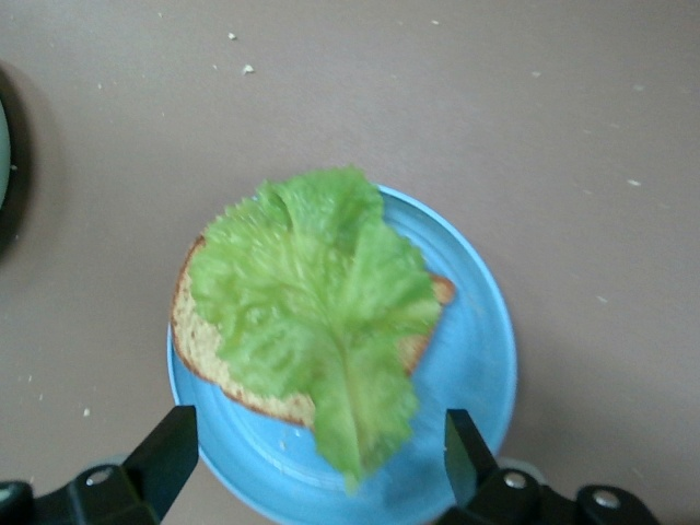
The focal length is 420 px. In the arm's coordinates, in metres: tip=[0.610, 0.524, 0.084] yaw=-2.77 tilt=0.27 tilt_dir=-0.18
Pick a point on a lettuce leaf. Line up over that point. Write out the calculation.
Lettuce leaf: at (312, 290)
Where the gripper would land: (351, 386)
Gap right in the picture ≈ -0.018 m
Gap up in the picture ≈ 0.048 m
Picture right, in the arm's axes = (cos(yaw), sin(yaw)) = (cos(-2.77), sin(-2.77)) = (-0.932, -0.363)
Picture up, in the arm's axes = (-sin(yaw), cos(yaw)) = (0.363, -0.932)
Move = gap right × picture right + gap up × picture up = -0.018 × (-0.932, -0.363) + 0.048 × (0.363, -0.932) = (0.034, -0.038) m
New position = tip + move = (0.610, 0.524) + (0.034, -0.038) = (0.644, 0.486) m
Distance to move = √(0.034² + (-0.038)²) = 0.051 m
Lined up to begin with (within 0.02 m)? 0.051 ≥ 0.02, so no
